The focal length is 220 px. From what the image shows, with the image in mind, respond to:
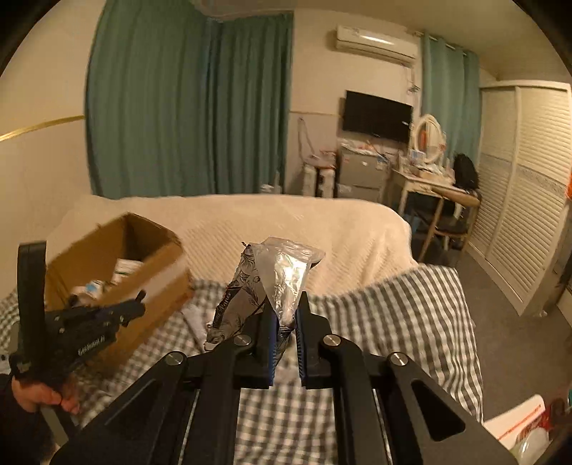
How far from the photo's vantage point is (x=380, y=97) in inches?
66.08

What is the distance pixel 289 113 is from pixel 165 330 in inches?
85.79

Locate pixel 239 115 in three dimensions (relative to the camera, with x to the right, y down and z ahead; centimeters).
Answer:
(-48.8, -130.8, 202.7)

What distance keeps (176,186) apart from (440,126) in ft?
8.87

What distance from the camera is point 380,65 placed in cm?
154.2

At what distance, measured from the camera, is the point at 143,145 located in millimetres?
1190

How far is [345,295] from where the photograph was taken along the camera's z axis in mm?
406

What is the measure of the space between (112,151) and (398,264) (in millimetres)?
1495

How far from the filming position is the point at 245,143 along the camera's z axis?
217.2 cm

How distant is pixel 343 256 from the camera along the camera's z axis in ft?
1.68

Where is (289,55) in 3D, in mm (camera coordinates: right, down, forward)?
(35, -1838, 1625)

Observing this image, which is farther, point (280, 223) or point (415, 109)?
point (415, 109)

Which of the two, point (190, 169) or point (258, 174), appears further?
point (258, 174)

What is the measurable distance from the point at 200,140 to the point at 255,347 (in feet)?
7.86

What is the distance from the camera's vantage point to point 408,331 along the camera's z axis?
0.27 meters

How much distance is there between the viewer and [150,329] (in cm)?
31.6
